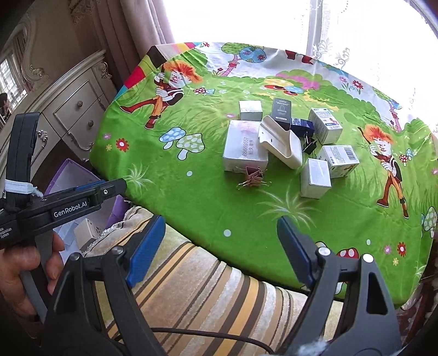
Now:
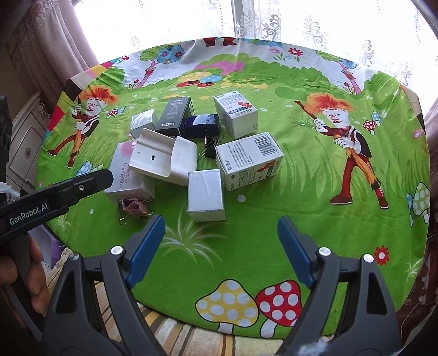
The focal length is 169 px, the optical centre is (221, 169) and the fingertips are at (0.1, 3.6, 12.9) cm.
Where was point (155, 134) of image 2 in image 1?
[274, 123]
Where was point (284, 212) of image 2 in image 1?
[352, 202]
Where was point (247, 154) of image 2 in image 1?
[341, 156]
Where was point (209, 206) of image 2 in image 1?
[324, 184]
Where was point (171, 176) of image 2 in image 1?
[291, 158]
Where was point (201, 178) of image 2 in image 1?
[317, 164]
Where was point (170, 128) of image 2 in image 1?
[284, 122]
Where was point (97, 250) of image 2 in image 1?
[194, 211]
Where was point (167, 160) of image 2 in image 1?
[280, 146]
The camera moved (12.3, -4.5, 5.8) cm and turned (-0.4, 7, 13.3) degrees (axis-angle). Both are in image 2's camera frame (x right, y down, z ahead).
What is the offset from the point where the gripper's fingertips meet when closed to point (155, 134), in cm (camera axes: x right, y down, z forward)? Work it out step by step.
In image 1: (274, 123)
Lens distortion: too large to triangulate
Estimated depth: about 21.0 cm
Right of the camera: about -8.8 cm
Down from the camera: about -4.7 cm
Offset = (right, down, depth) - fingertips = (-8.8, -4.7, 21.0) - (0.1, 3.6, 12.9) = (-8.9, -8.3, 8.1) cm
Between the fingers? no
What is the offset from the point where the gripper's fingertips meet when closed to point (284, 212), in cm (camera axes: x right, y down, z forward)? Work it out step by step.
In image 1: (352, 202)
Lens distortion: too large to triangulate
Estimated depth: about 17.8 cm
Right of the camera: about 7.2 cm
Down from the camera: about 4.9 cm
Offset = (right, down, depth) - fingertips = (7.2, 4.9, 17.8) - (0.1, 3.6, 12.9) = (7.1, 1.3, 4.9) cm
Between the fingers? no
